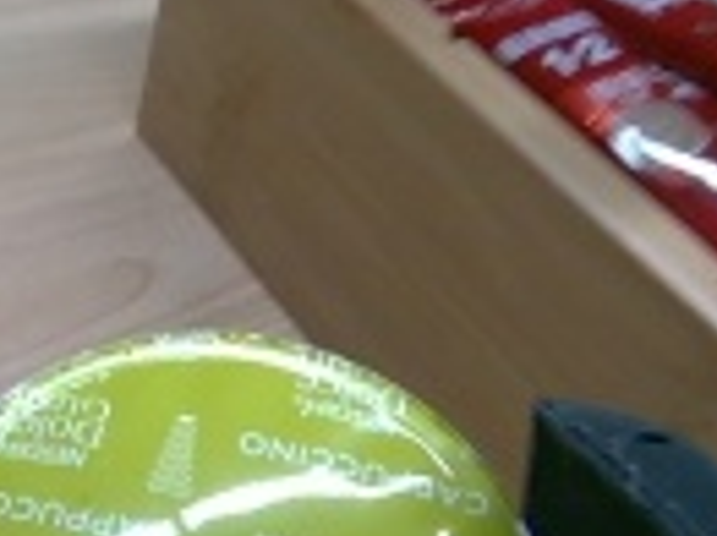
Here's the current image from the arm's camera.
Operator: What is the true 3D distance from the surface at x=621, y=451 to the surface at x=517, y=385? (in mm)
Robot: Straight line: 134 millimeters.
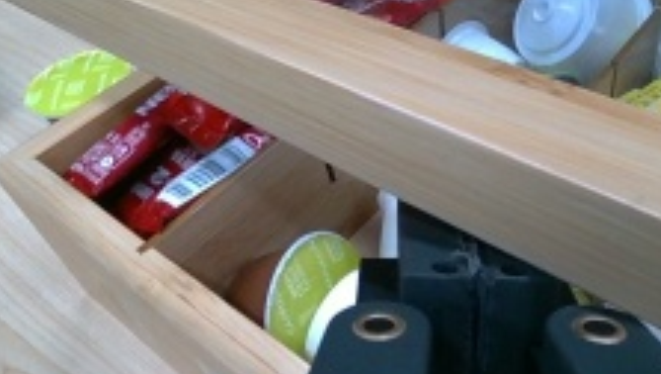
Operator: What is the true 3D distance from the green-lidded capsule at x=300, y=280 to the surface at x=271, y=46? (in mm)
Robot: Straight line: 101 millimeters.
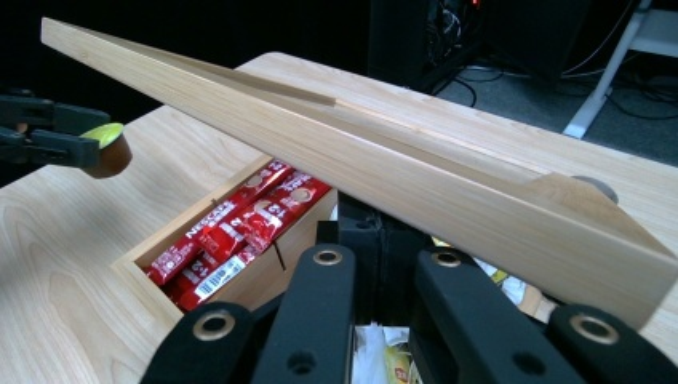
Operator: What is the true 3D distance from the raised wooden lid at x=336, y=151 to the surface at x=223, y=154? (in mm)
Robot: Straight line: 375 millimeters.
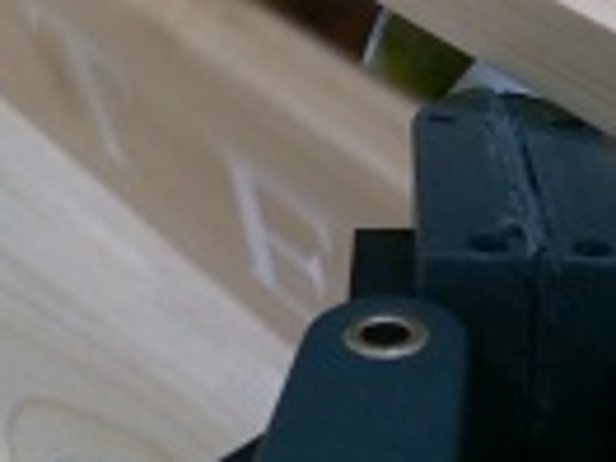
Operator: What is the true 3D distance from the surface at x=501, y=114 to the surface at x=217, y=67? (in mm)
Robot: Straight line: 53 millimeters.
